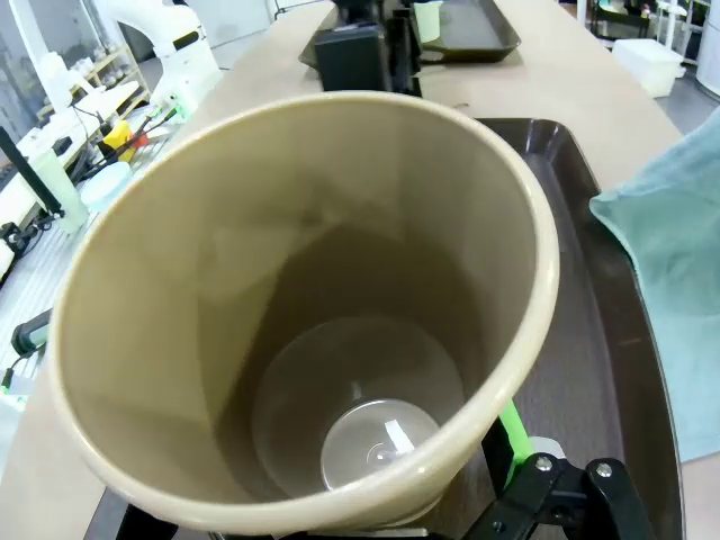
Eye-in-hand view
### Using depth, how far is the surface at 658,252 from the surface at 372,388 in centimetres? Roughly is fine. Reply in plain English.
The surface at 658,252 and the surface at 372,388 sit about 21 cm from each other.

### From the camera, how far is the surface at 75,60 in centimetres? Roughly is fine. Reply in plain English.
The range from the camera to the surface at 75,60 is 246 cm.

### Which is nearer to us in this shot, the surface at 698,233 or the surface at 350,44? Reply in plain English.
Between the surface at 698,233 and the surface at 350,44, the one closer to the camera is the surface at 350,44.

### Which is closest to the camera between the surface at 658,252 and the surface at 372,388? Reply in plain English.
Measured from the camera, the closer of the surface at 658,252 and the surface at 372,388 is the surface at 372,388.

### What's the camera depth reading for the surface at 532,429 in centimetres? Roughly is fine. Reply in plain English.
The camera's distance to the surface at 532,429 comes out to 18 cm.

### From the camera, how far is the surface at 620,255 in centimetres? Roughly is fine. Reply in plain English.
From where the picture was taken, the surface at 620,255 is about 21 cm away.

